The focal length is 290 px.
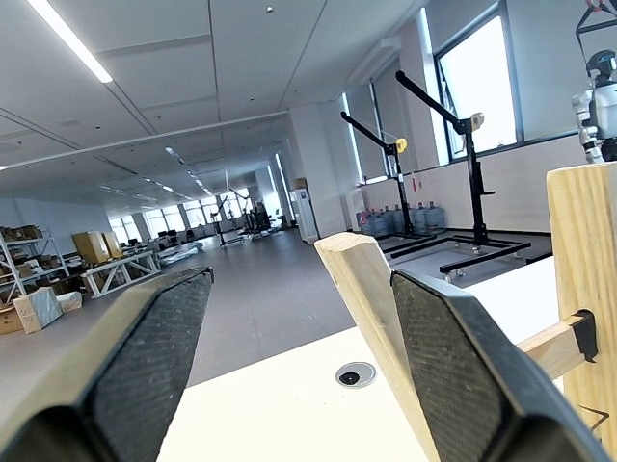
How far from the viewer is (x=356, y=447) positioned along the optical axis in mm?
302

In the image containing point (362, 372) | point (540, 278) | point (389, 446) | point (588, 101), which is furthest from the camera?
point (588, 101)

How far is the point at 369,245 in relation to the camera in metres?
0.125

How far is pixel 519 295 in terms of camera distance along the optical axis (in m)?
0.510

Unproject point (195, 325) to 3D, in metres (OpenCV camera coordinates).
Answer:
(-0.034, 0.022, 0.089)

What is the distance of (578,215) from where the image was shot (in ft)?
0.610

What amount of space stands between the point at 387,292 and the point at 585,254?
0.508 feet

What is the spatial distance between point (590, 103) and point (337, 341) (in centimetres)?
205.5

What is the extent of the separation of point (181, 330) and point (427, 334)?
65 mm

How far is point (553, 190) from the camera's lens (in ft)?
0.646

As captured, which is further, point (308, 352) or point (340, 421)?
point (308, 352)

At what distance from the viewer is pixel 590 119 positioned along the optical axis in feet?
5.215

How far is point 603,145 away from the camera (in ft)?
5.210

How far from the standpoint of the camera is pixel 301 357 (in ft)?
1.610

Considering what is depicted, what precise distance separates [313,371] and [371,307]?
14.24 inches

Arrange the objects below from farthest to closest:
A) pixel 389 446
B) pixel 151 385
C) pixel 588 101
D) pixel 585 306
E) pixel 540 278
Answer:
pixel 588 101
pixel 540 278
pixel 389 446
pixel 585 306
pixel 151 385

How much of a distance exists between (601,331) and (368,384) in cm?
26.3

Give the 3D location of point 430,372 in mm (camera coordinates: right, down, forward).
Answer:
(31, 30, 74)

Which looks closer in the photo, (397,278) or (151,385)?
(151,385)

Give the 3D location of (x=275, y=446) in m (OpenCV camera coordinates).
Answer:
(-0.037, 0.218, 0.329)

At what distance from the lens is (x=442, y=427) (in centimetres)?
6.8

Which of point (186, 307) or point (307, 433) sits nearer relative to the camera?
point (186, 307)
